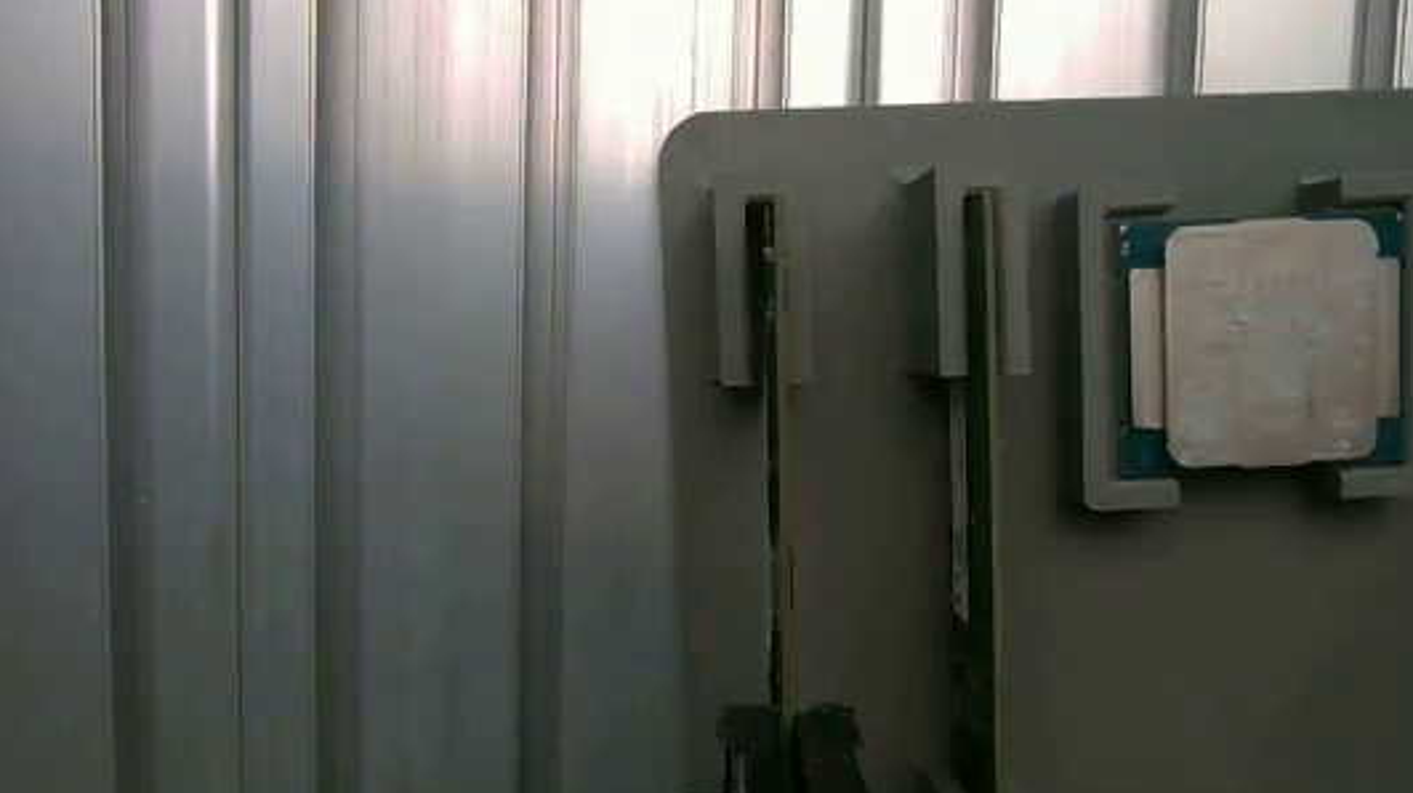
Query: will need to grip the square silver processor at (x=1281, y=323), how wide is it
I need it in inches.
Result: 1.7 in.
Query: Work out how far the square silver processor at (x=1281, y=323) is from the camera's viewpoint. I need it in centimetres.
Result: 18.3 cm.
